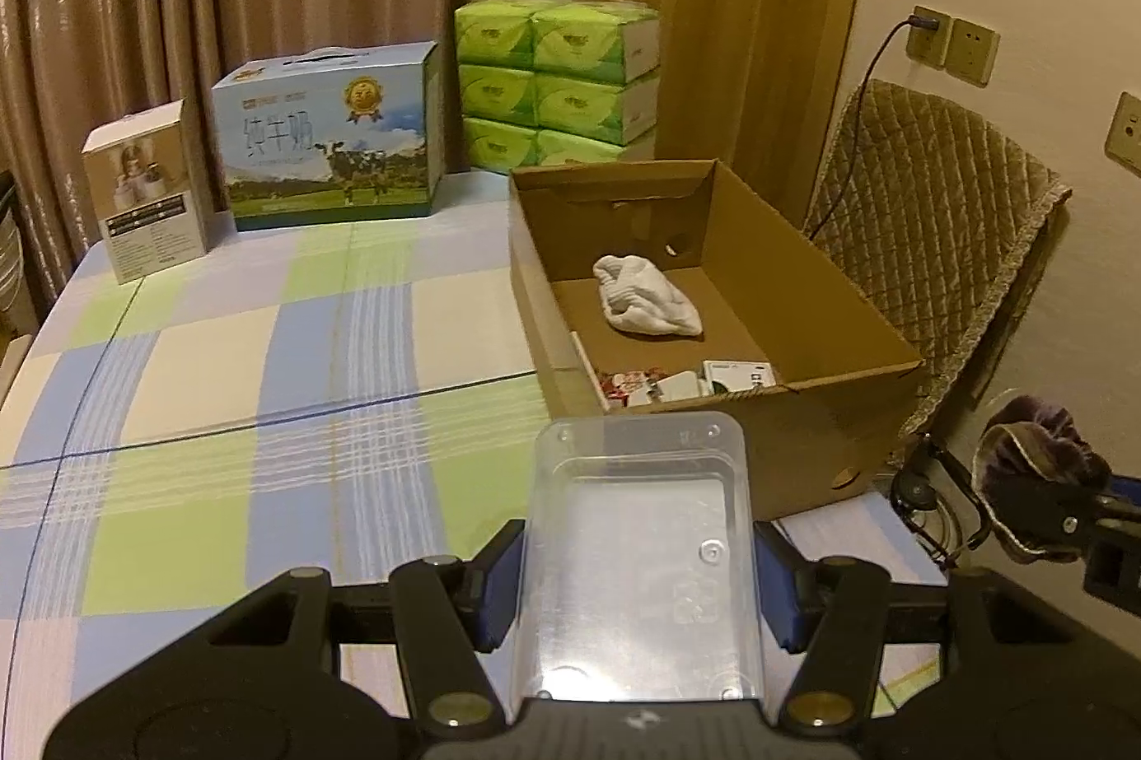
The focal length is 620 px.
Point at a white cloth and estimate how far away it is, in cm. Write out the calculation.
Pixel: (647, 298)
Edges: (648, 259), (648, 336)
Size in the image = 336 - 259 = 77 px
Physical size ≈ 7.3 cm
Distance = focal length × physical size / size in the image = 620 × 7.3 / 77 = 58.8 cm
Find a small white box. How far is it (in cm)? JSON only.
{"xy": [149, 191], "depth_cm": 51.4}
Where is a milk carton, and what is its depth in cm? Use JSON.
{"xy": [330, 142], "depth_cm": 61.5}
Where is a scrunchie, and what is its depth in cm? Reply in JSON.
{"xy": [1039, 459], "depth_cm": 17.6}
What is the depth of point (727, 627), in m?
0.12
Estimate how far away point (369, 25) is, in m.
1.24
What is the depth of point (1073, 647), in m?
0.06
